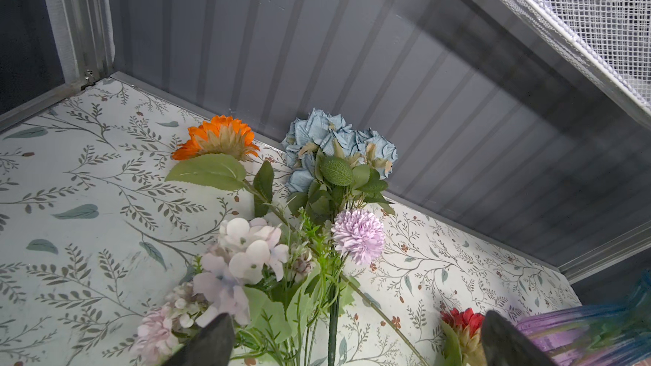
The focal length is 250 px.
Question: The arm sets a ruler down so it separates the orange daisy seen at column 219, row 137 from the lilac pompom. Which side of the ruler is the orange daisy seen at column 219, row 137 on in the image, right or left?
Answer: left

Question: Which direction, left or right as seen by the camera, moves the red daisy seen at column 462, row 320 horizontally farther from the lilac pompom?
Answer: right

Question: Which direction word would mislead someone about where the orange daisy seen at column 219, row 137 is relative to the red daisy seen at column 462, row 320, left or right?
Answer: right

